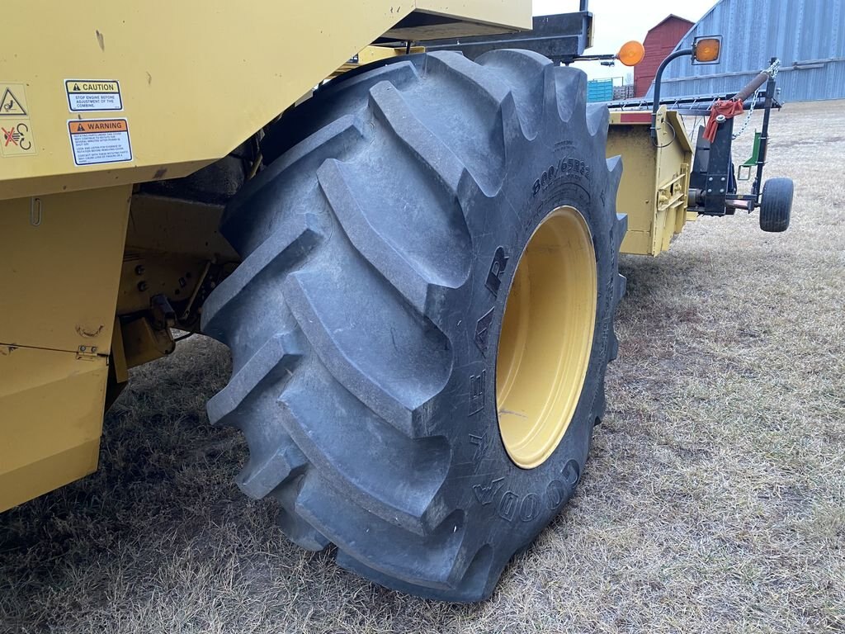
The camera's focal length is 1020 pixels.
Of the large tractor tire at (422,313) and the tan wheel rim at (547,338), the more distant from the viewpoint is the tan wheel rim.
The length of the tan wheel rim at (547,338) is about 97 cm.
